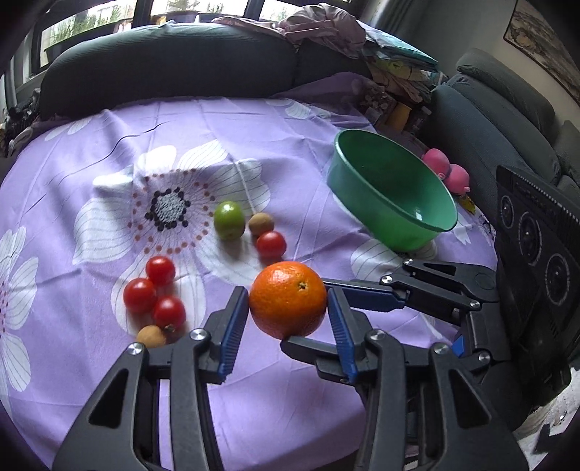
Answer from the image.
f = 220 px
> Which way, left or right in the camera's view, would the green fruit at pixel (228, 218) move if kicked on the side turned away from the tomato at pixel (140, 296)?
left
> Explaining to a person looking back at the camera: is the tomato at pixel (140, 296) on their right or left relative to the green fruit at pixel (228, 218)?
right
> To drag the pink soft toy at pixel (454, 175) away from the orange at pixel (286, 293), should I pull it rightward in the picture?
yes
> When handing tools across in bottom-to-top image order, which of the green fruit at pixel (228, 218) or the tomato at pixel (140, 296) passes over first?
the tomato
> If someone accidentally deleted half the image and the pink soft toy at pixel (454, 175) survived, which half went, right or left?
left
